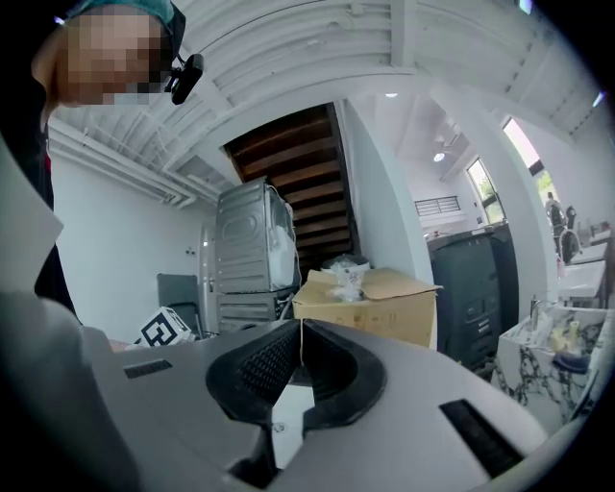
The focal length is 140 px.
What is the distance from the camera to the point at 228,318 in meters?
0.90

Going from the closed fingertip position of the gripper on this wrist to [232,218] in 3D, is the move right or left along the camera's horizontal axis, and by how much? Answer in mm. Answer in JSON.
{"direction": "left", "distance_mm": 562}

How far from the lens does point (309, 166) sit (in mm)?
1663

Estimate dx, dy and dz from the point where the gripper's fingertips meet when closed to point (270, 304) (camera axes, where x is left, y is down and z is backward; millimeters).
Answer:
(215, 308, -740)

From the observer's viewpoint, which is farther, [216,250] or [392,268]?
[216,250]

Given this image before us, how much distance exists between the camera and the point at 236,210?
1.03 meters

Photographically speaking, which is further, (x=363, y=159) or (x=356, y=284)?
(x=363, y=159)

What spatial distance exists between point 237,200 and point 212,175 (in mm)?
1381

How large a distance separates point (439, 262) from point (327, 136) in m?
1.62

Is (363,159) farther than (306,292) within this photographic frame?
Yes

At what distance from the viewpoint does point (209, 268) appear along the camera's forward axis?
2300mm

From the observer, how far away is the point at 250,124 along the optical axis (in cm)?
110.0

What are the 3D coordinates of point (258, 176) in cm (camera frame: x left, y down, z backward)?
(60.4, -88.5, -169.5)

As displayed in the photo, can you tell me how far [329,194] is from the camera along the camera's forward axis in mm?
1818

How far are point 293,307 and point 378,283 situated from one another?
38.5 cm

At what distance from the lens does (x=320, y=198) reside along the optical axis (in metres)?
1.89

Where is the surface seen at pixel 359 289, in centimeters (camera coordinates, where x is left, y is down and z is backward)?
(-22.8, 18.8, -58.5)

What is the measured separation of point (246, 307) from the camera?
0.88 metres

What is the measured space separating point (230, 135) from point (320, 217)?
1.55 metres

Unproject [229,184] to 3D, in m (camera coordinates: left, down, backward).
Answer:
(1.252, -1.003, -2.088)

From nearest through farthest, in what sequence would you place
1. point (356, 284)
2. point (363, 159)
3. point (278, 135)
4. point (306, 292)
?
point (356, 284), point (306, 292), point (363, 159), point (278, 135)

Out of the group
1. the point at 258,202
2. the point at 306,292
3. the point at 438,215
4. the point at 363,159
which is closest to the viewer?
the point at 306,292

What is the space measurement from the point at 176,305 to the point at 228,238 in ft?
4.98

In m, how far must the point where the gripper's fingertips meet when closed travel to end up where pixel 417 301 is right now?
0.49

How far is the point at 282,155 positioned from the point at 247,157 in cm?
43.6

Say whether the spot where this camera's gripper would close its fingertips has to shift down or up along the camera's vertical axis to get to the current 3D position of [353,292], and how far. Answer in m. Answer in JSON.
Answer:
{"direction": "down", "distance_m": 0.144}

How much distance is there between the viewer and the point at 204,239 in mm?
2335
